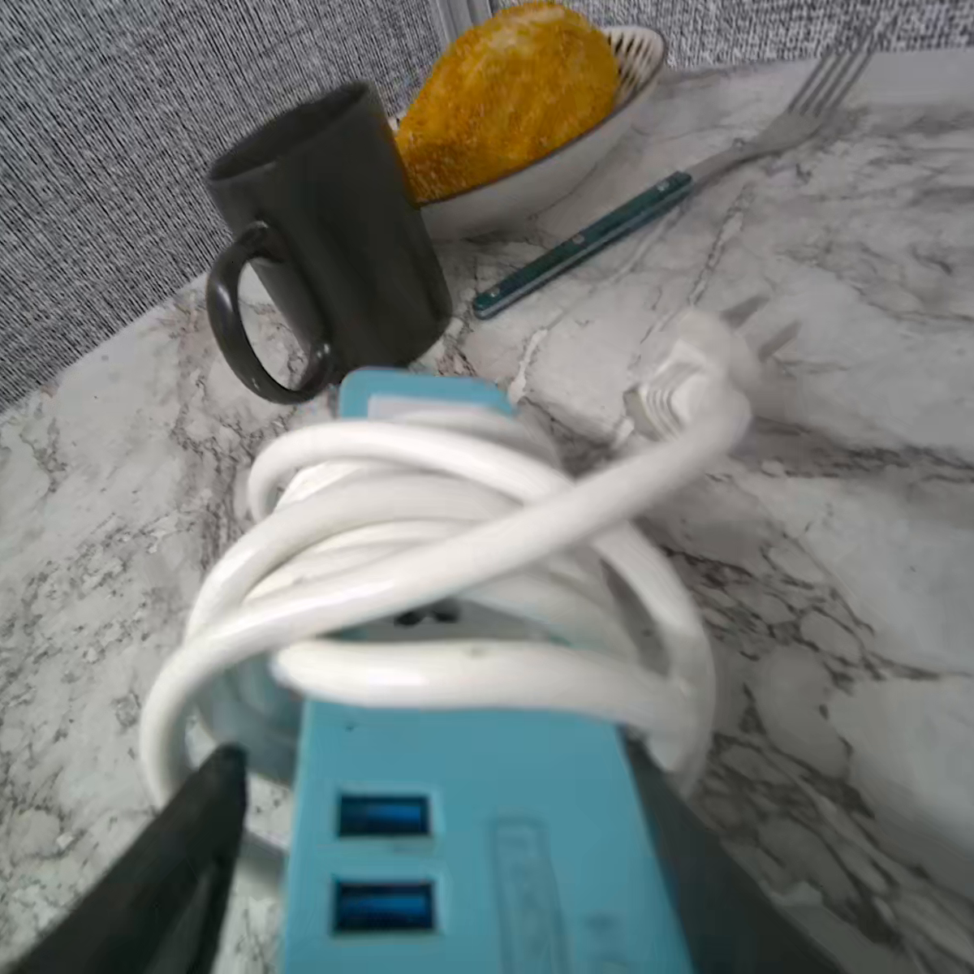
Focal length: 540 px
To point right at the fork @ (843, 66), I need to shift 0.229 m right and 0.143 m up.
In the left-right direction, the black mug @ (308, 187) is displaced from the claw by 0.053 m left.
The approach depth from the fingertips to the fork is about 0.310 m.
